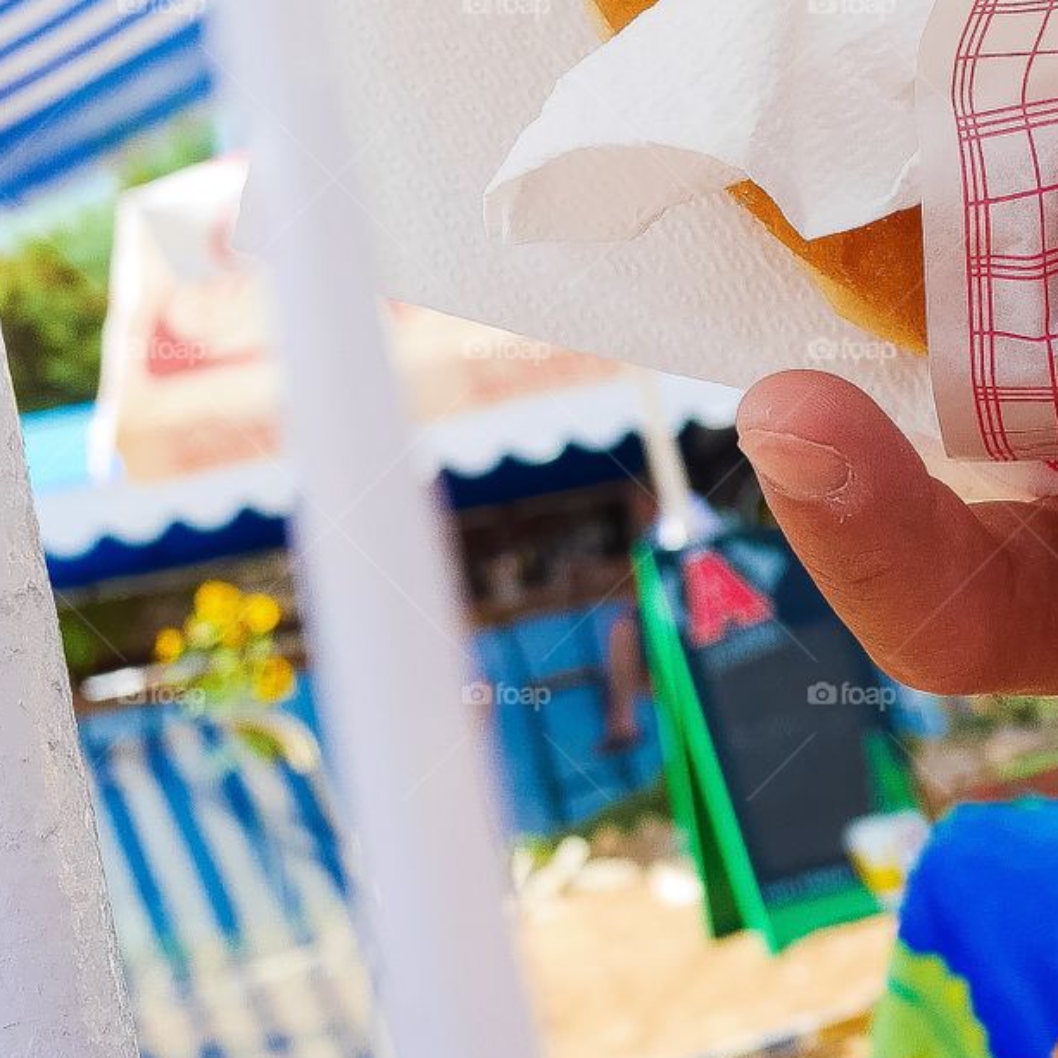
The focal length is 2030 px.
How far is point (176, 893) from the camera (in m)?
5.027
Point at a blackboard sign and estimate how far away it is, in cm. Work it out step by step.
Location: (767, 730)
Edges: (722, 537), (810, 929)
Size in pixels = √((810 - 722)² + (929 - 537)²) = 402 px
True size ≈ 92.0 cm
Depth = focal length × true size / size in pixels = 2030 × 92.0 / 402 = 464.6 cm
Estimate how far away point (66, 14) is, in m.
5.485
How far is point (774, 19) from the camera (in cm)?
95.1
